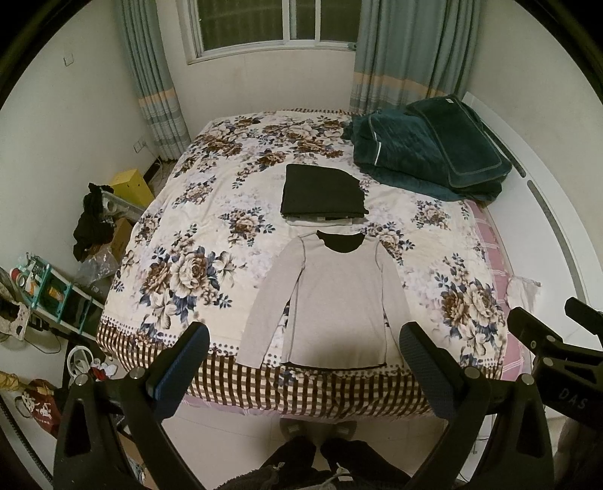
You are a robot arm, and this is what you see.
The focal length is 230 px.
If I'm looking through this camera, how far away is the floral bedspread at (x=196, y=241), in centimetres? 80.7 centimetres.
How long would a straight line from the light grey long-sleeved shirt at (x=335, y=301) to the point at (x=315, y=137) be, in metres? 0.926 metres.
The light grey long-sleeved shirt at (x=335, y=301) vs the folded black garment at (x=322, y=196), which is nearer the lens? The light grey long-sleeved shirt.
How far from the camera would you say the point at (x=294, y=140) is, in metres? 1.147 metres.
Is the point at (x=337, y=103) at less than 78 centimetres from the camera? No.
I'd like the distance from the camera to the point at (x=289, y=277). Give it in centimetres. 71.7 centimetres.
